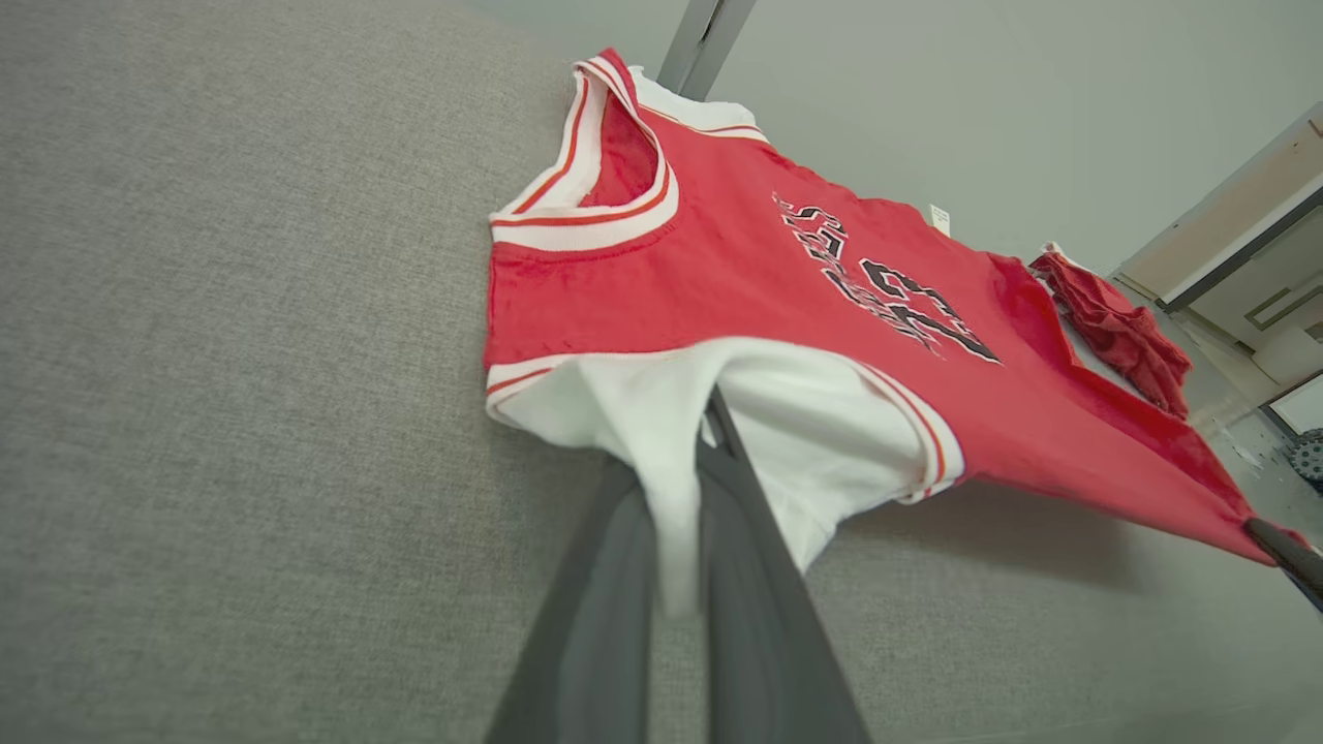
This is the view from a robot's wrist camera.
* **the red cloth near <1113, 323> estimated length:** 18.4 cm.
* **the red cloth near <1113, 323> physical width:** 5.7 cm.
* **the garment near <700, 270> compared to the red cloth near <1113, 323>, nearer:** The garment.
